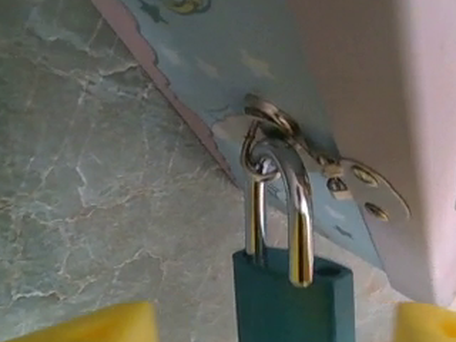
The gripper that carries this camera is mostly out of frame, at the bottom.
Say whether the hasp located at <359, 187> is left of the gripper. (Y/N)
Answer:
N
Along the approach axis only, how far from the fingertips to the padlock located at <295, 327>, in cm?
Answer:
about 0.5 cm
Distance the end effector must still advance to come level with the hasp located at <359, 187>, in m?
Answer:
about 0.016 m
